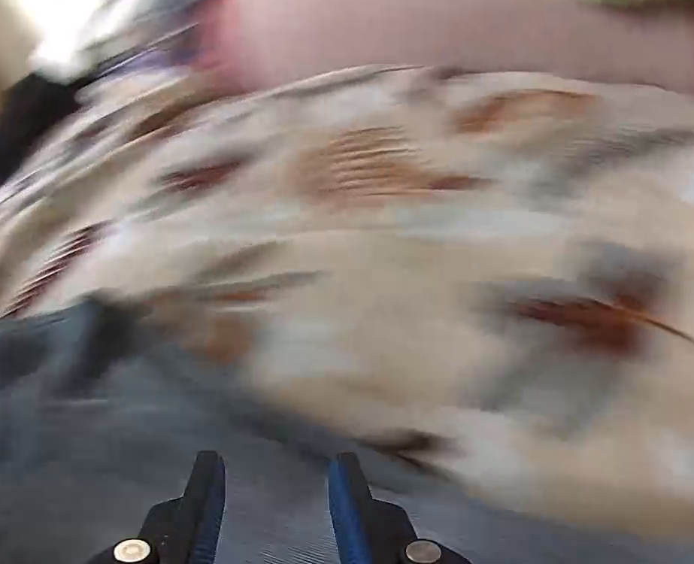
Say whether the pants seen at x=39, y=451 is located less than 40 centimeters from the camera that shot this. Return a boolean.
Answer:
true
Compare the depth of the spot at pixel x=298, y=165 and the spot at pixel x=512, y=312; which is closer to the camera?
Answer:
spot at pixel x=512, y=312
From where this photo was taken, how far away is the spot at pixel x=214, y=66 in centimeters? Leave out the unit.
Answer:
64.7
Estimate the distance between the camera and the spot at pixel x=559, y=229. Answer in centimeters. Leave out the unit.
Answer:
28.8
